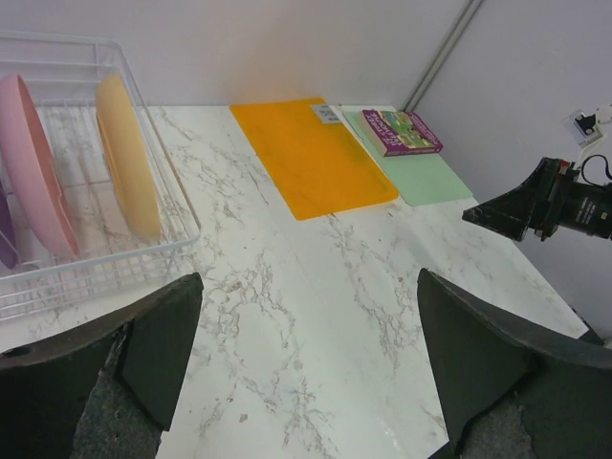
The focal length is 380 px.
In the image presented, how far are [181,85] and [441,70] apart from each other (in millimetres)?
654

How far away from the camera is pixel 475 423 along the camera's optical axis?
0.10 meters

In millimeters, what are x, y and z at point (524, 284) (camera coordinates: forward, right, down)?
(745, 427, 107)

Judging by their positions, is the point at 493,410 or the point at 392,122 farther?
the point at 392,122

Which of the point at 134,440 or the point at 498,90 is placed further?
the point at 498,90

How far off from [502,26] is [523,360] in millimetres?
964

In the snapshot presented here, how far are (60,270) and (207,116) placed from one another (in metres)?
0.44

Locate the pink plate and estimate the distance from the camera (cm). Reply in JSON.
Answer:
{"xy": [33, 182], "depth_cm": 32.2}

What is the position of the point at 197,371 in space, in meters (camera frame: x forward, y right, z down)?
(0.432, -0.132, 0.163)

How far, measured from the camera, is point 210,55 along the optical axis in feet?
2.19

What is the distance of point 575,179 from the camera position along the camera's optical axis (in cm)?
41.9

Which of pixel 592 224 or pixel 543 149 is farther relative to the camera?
pixel 543 149

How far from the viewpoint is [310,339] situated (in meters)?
0.51

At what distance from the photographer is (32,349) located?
7.5 centimetres

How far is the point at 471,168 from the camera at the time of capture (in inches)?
36.95

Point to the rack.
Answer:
(186,234)

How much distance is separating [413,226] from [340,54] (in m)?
0.41

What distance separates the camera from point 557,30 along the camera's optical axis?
2.413 ft

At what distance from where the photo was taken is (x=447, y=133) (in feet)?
3.21
